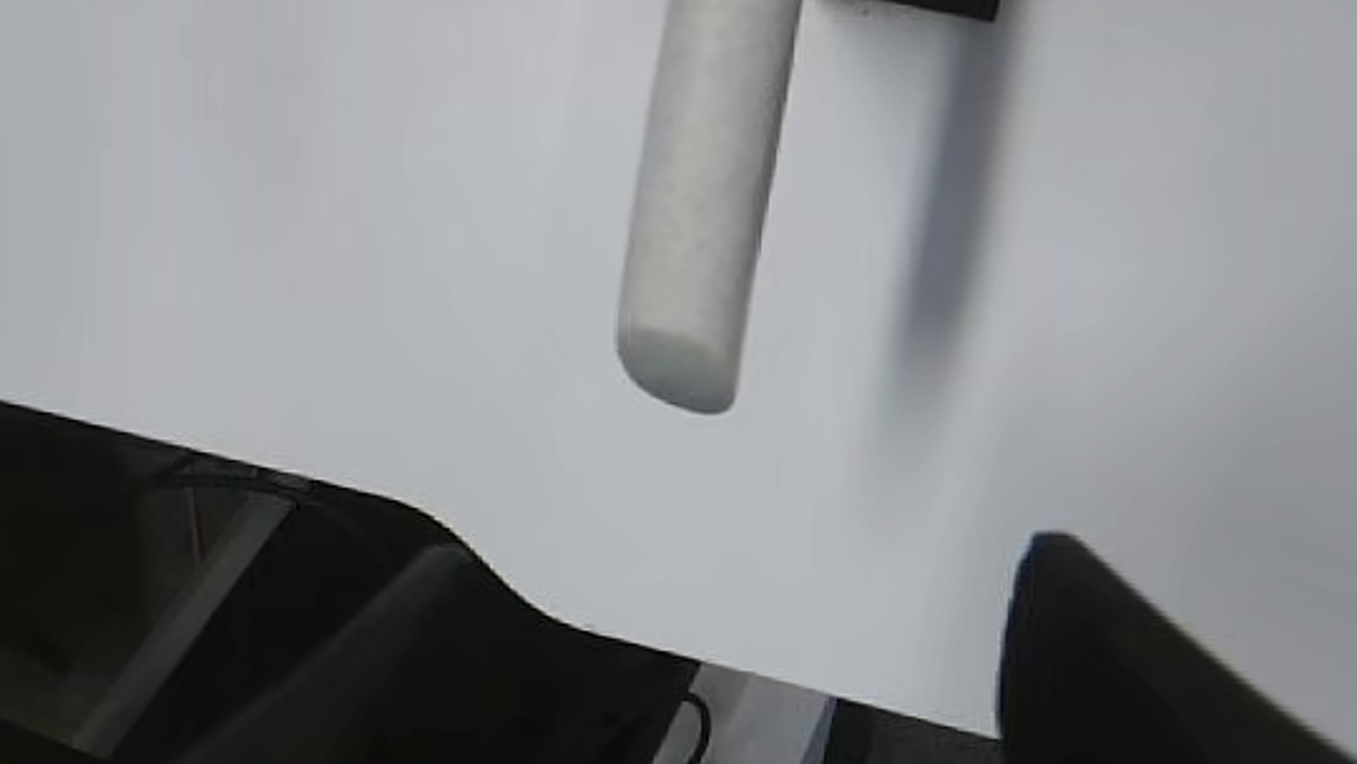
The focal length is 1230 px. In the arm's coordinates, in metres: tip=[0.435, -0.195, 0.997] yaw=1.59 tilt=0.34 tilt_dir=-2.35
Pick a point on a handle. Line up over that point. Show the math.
Handle: at (707, 104)
Spot straight below the gripper: (927, 335)
Gap right in the image ≈ -0.021 m
Gap up in the image ≈ 0.054 m
Image right, in the arm's axes = (cos(yaw), sin(yaw)) = (cos(1.59), sin(1.59)) = (-0.019, 1.000)
Image up, in the arm's axes = (-sin(yaw), cos(yaw)) = (-1.000, -0.019)
Move = gap right × image right + gap up × image up = -0.021 × (-0.019, 1.000) + 0.054 × (-1.000, -0.019) = (-0.054, -0.022) m
Target = tip + move = (0.435, -0.195) + (-0.054, -0.022) = (0.381, -0.217) m
Distance to move = √((-0.054)² + (-0.022)²) = 0.058 m
Lined up before moving (within 0.02 m)? 0.058 ≥ 0.02, so no
